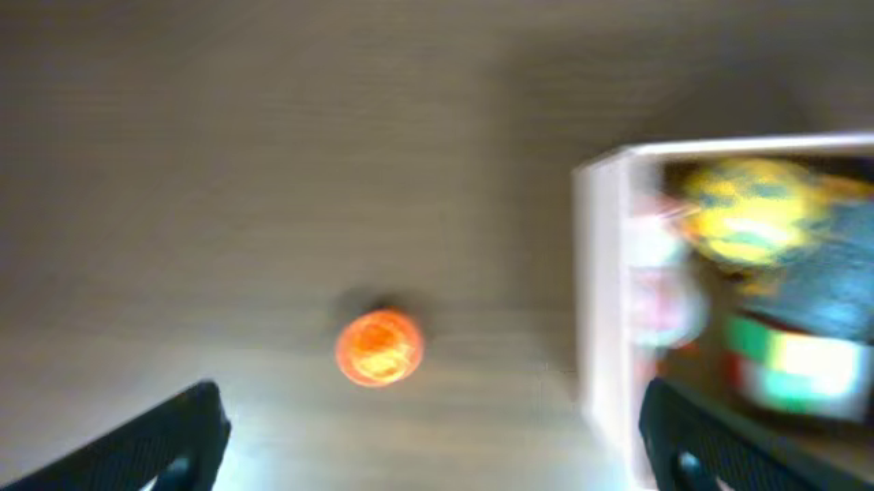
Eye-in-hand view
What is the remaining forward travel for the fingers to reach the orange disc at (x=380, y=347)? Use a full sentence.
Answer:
Only counting the approach direction, the orange disc at (x=380, y=347) is forward of the fingertip plane by 18.2 centimeters.
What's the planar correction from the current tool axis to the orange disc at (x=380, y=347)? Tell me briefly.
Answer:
You'd move 4.2 centimeters to the left and 13.2 centimeters down.
